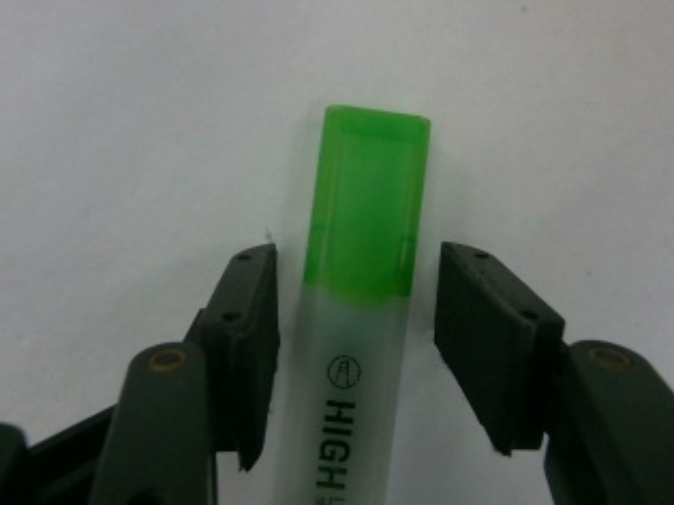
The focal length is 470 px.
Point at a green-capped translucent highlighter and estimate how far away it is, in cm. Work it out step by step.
Location: (360, 302)
Edge pixels: (301, 302), (407, 316)
Span in pixels = sqrt((407 - 301)^2 + (316 - 302)^2) = 107 px
Physical span: about 2.1 cm
Depth = focal length * physical span / span in pixels = 470 * 2.1 / 107 = 9.2 cm
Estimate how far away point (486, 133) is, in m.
0.11
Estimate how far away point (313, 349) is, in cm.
9.0
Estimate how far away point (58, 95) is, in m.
0.11
